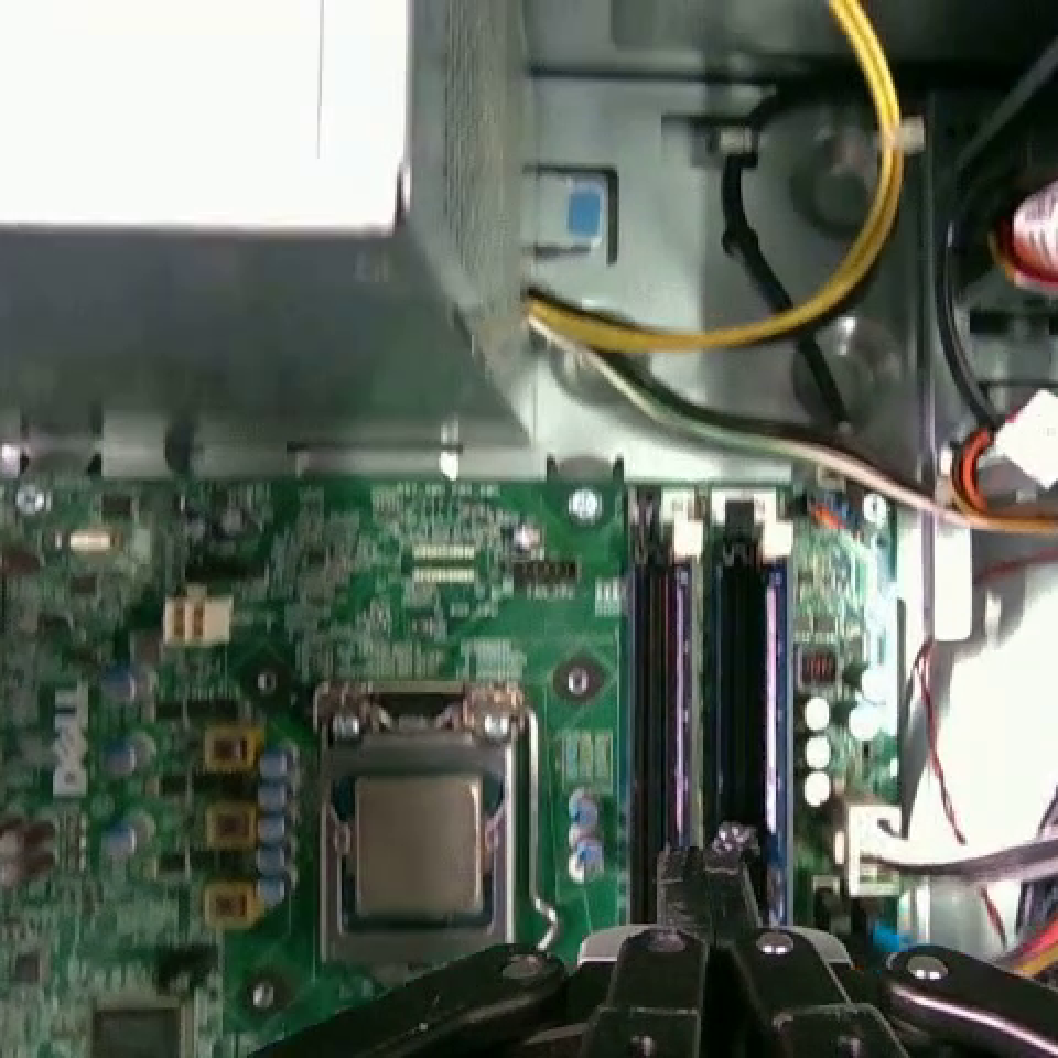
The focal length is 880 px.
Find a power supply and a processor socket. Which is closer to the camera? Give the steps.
Power supply: pixel (170, 109), depth ≈ 7.4 cm
Processor socket: pixel (415, 836), depth ≈ 20.6 cm
Comparison: 7.4 < 20.6
Closer: power supply
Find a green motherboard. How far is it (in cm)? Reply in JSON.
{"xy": [455, 596], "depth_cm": 21.4}
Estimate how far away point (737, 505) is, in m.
0.209
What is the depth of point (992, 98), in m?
0.231
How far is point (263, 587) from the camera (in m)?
0.212
